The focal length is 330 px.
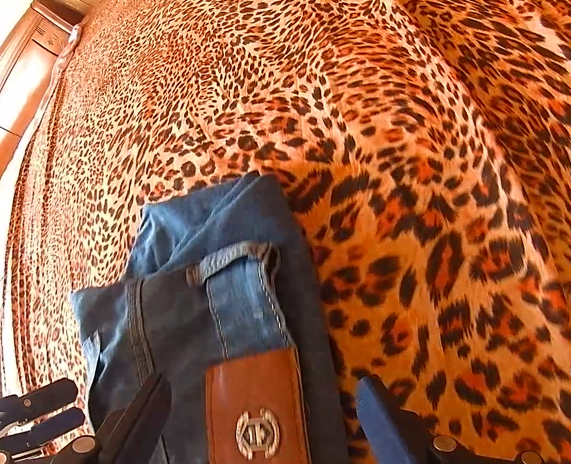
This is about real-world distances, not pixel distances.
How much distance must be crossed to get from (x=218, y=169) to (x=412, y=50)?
0.563ft

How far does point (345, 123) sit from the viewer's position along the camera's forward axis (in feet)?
0.66

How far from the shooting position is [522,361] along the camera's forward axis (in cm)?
11.4

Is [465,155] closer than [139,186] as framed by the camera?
Yes

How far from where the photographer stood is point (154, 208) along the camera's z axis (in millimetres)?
233

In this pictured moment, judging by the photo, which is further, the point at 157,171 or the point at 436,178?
the point at 157,171

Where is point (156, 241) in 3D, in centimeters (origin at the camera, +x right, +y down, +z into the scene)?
(-9.6, 0.5, 23.1)

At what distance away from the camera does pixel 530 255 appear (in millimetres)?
120

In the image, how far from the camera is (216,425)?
0.458 feet

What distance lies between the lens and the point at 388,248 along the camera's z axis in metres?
0.17

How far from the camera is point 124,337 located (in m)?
0.17

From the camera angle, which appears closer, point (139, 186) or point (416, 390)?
point (416, 390)

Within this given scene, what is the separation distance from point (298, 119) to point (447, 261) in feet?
0.46

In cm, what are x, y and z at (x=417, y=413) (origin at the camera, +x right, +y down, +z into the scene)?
(6.7, 8.5, 13.2)

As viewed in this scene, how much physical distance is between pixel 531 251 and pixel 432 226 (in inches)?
2.13

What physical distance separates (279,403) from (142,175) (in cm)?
26.3

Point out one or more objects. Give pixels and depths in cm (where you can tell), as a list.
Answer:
- jeans (199, 331): 17.0 cm
- wooden headboard (8, 102)
- bed cover (465, 192): 15.2 cm

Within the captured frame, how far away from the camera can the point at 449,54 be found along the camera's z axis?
17.8 centimetres
